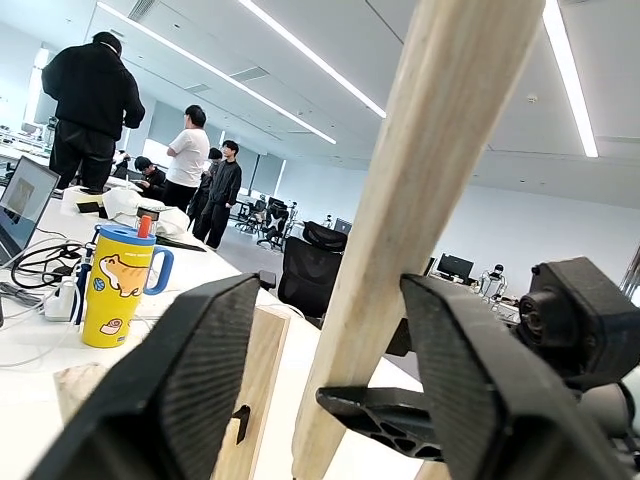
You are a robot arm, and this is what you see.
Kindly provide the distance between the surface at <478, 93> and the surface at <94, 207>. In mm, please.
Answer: 1804 millimeters
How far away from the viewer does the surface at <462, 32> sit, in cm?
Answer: 7.1 centimeters
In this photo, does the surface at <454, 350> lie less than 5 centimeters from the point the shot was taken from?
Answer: no
